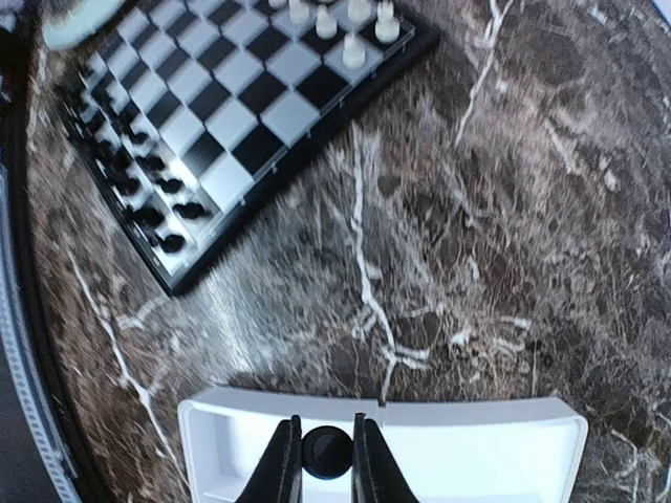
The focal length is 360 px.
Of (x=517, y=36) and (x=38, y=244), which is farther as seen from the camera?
(x=38, y=244)

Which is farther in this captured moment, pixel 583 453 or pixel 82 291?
pixel 82 291

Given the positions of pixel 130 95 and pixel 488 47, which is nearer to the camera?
pixel 488 47

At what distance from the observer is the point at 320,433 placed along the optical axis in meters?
0.086

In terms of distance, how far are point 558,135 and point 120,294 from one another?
1.248 ft

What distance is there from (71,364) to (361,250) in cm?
31.5

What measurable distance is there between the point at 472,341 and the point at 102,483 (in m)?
0.402

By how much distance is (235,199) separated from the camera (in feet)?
0.806

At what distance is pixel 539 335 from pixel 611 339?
0.064m

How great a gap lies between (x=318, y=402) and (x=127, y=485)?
24.9cm

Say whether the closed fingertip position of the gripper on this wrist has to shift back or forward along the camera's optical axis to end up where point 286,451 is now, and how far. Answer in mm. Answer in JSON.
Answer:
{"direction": "back", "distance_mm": 19}

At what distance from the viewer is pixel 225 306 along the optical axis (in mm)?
261

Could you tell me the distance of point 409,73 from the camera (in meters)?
0.240

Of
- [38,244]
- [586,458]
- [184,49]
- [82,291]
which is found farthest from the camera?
[38,244]

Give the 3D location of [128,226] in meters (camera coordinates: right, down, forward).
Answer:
(-0.162, -0.021, 0.264)

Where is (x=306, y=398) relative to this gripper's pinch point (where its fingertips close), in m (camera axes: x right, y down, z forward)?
(-0.014, 0.051, 0.145)

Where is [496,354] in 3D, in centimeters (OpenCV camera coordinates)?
(11.6, 7.0, 22.0)

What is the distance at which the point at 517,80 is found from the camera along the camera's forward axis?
0.223 m

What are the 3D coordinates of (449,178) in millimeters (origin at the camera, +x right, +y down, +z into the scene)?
(84, -50, 232)

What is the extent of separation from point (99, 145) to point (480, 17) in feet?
1.147

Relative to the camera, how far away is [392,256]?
238 millimetres

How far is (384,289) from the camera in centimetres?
23.8

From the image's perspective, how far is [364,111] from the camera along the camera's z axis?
0.243m

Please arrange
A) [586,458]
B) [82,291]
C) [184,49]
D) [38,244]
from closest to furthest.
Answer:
[586,458]
[184,49]
[82,291]
[38,244]

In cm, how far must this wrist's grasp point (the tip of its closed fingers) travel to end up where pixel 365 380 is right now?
15.1

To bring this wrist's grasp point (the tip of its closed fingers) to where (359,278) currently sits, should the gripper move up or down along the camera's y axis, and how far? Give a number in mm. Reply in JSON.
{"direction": "up", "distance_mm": 34}

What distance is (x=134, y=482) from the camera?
0.910 ft
